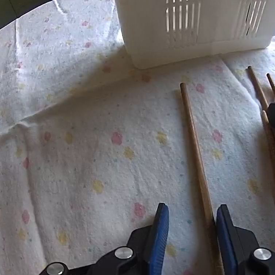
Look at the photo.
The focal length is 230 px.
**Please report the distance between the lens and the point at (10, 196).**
5.9in

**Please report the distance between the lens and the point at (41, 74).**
8.0in

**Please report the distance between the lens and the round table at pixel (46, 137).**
6.5in

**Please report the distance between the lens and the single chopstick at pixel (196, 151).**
5.4in

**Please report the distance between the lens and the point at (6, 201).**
5.8in

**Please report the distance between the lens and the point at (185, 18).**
5.5in

